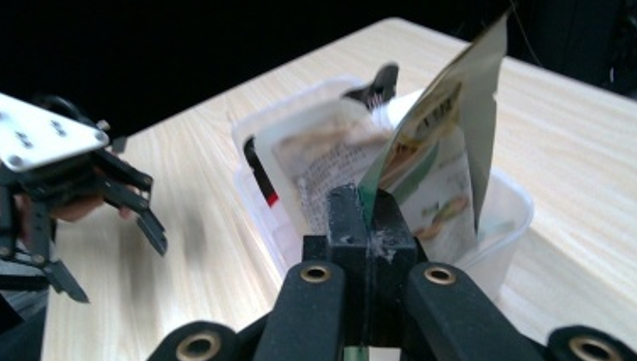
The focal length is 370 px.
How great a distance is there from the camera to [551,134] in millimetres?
362

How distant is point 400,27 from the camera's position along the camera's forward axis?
0.629 meters

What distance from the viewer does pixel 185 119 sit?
1.890 ft

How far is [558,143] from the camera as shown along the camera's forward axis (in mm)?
351

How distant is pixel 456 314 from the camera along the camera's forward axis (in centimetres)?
5.9

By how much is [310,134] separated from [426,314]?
13.6 cm

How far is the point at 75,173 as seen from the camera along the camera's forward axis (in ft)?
0.999

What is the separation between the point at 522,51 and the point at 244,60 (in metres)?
1.012

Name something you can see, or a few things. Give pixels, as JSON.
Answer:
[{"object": "clear plastic rectangular tub", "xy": [502, 216]}]

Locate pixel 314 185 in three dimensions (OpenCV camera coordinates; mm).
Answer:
(-2, 3, 203)

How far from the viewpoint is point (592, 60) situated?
118.5cm

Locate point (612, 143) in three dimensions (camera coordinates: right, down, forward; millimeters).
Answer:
(269, -34, 334)

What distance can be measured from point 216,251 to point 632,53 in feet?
4.986

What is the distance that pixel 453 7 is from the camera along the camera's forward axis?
1.378 meters

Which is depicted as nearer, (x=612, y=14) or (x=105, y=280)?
(x=105, y=280)

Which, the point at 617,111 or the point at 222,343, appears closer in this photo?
the point at 222,343

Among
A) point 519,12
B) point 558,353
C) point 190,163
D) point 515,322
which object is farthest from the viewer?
point 519,12

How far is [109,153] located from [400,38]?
0.469 meters
